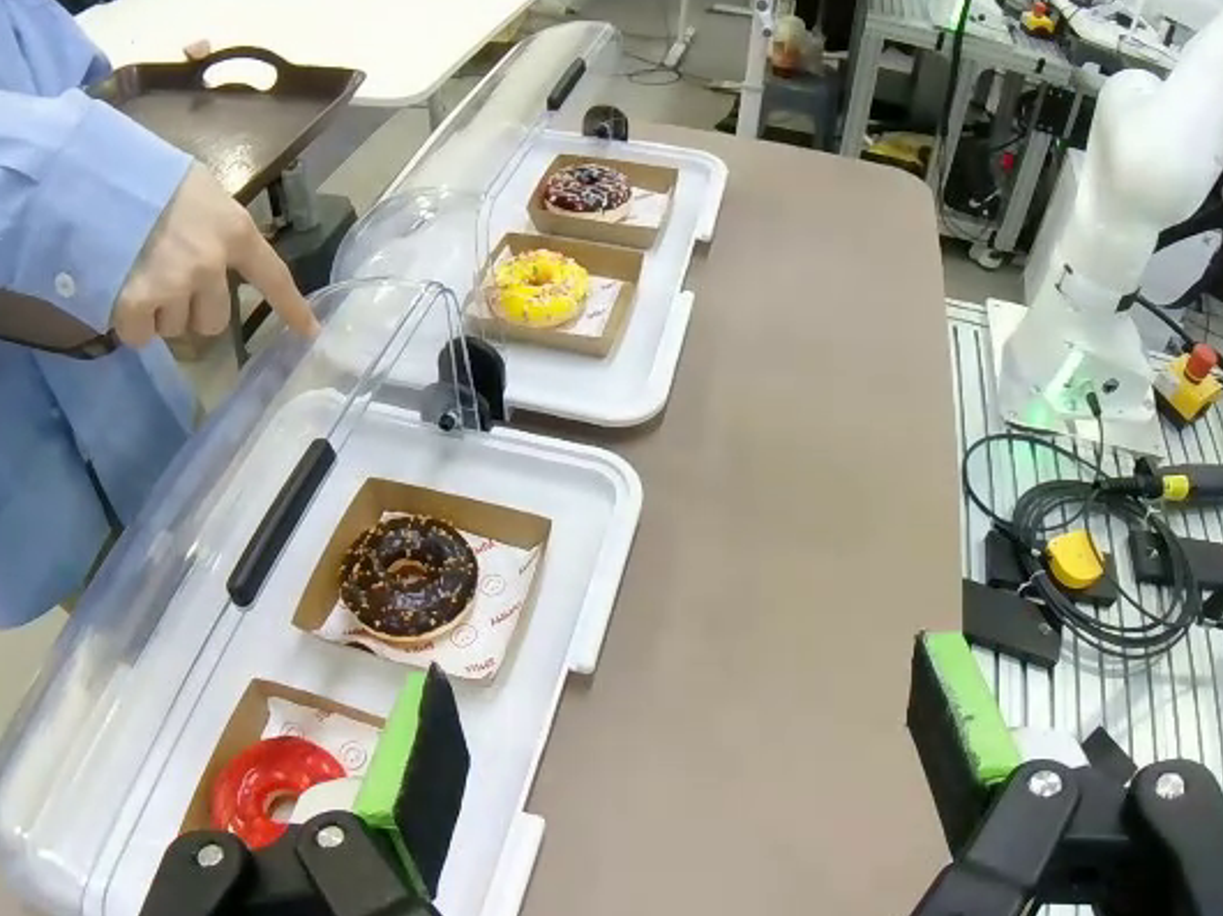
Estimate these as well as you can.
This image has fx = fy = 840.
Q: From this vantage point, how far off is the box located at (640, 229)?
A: 81.9 cm
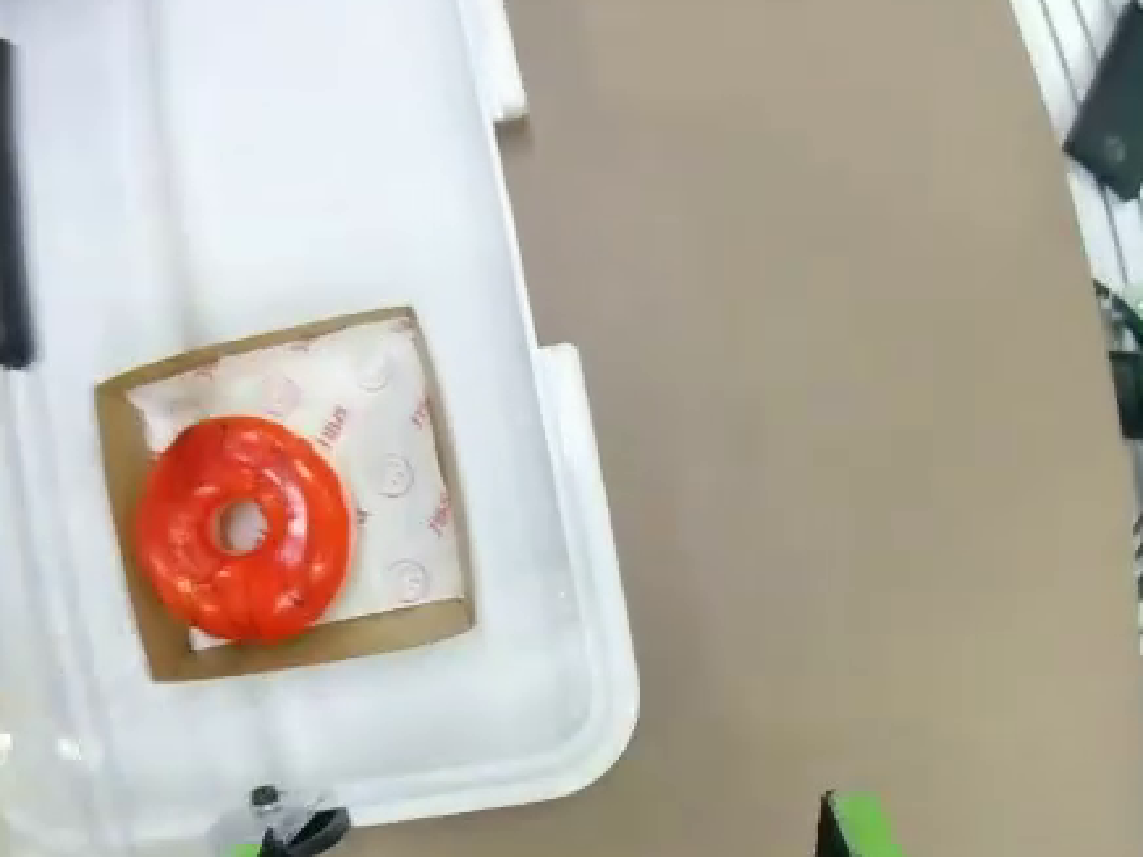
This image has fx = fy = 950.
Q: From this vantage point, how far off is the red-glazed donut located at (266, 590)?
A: 37.0 cm
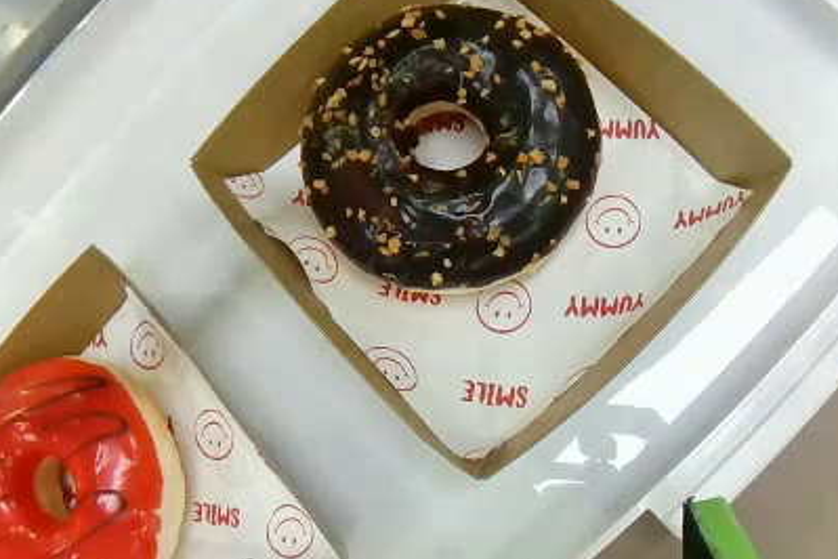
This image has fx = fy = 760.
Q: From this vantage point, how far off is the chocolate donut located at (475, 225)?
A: 21.7 cm
